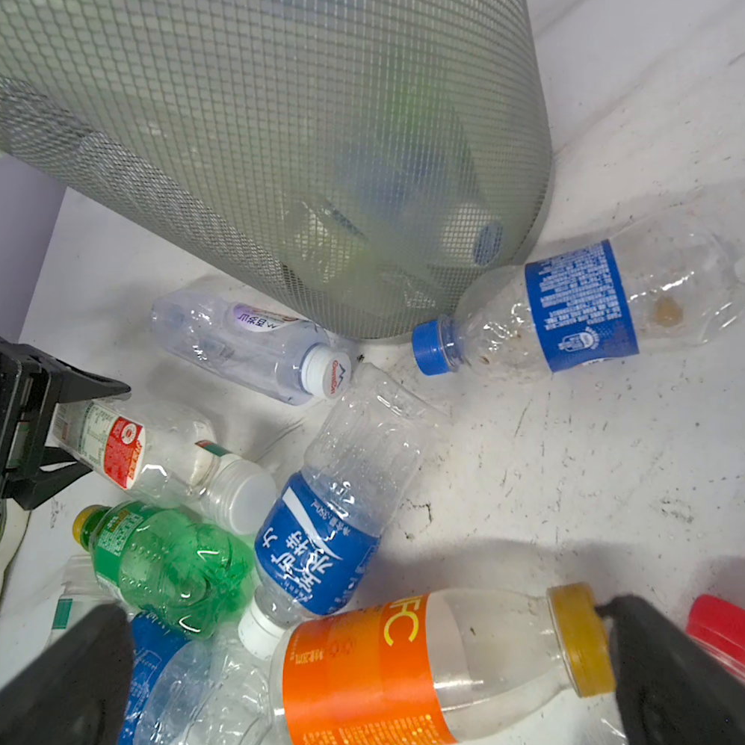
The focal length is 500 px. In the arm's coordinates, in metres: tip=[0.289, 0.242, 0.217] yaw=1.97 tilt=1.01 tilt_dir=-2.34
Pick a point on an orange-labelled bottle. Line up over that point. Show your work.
Orange-labelled bottle: at (368, 679)
Where the gripper would land: (556, 599)
Offset right in the image: about -0.081 m
Offset up in the image: about -0.031 m
Image right, in the arm's axes = (cos(yaw), sin(yaw)) = (cos(1.97), sin(1.97)) = (-0.389, 0.921)
Image up, in the arm's axes = (-sin(yaw), cos(yaw)) = (-0.921, -0.389)
Move = offset right * image right + offset up * image up = -0.081 * (-0.389, 0.921) + (-0.031) * (-0.921, -0.389) = (0.060, -0.063) m
New position = tip + move = (0.289, 0.242) + (0.060, -0.063) = (0.349, 0.179) m
Length of the move = sqrt(0.060^2 + (-0.063)^2) = 0.087 m
Lined up already (within 0.02 m)? 0.087 >= 0.02, so no
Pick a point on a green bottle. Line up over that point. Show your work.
Green bottle: at (167, 563)
Where the gripper would land: (556, 599)
Offset right in the image: about -0.228 m
Offset up in the image: about 0.018 m
Image right, in the arm's axes = (cos(yaw), sin(yaw)) = (cos(1.97), sin(1.97)) = (-0.389, 0.921)
Image up, in the arm's axes = (-sin(yaw), cos(yaw)) = (-0.921, -0.389)
Move = offset right * image right + offset up * image up = -0.228 * (-0.389, 0.921) + 0.018 * (-0.921, -0.389) = (0.072, -0.217) m
New position = tip + move = (0.289, 0.242) + (0.072, -0.217) = (0.361, 0.025) m
Length of the move = sqrt(0.072^2 + (-0.217)^2) = 0.229 m
Lined up already (within 0.02 m)? 0.229 >= 0.02, so no
